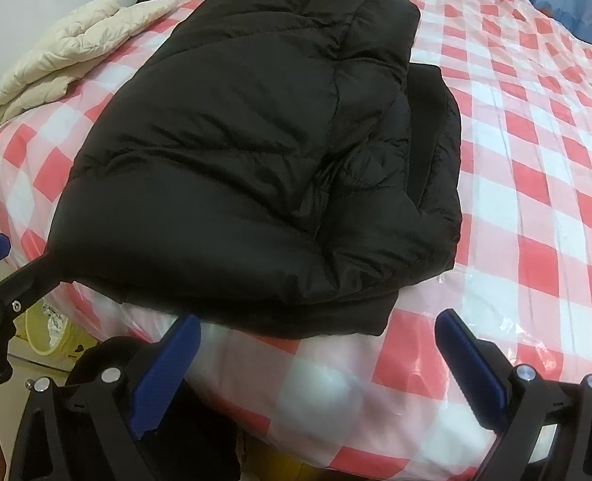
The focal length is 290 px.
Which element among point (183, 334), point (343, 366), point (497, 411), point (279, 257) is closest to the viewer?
point (497, 411)

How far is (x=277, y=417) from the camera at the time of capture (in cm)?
19.3

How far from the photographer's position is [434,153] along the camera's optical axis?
0.212m

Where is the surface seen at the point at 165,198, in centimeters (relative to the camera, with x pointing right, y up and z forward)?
(-8.0, 2.5, 16.0)

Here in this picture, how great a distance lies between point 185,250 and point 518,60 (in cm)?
67.2

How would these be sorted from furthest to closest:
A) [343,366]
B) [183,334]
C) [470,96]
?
[470,96], [343,366], [183,334]

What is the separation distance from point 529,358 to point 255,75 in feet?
1.027

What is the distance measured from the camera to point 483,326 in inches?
7.45

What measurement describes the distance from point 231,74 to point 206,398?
256mm

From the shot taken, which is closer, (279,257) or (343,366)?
(279,257)

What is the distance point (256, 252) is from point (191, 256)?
3.7 cm

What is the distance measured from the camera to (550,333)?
0.172 m

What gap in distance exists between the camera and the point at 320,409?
0.614 feet

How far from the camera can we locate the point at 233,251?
15.4 cm

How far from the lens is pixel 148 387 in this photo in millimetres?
72

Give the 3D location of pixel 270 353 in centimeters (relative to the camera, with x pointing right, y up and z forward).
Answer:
(-2.0, -8.5, 20.3)

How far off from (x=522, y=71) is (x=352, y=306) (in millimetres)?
569

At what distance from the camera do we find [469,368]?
0.077 m

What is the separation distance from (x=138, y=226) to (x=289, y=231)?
0.094 m

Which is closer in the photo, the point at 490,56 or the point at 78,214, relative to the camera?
the point at 78,214

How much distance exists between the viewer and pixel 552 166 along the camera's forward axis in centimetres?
25.2

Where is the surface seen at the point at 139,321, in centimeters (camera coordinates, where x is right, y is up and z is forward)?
(-13.8, -7.1, 21.6)

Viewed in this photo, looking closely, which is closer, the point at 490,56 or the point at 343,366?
the point at 343,366
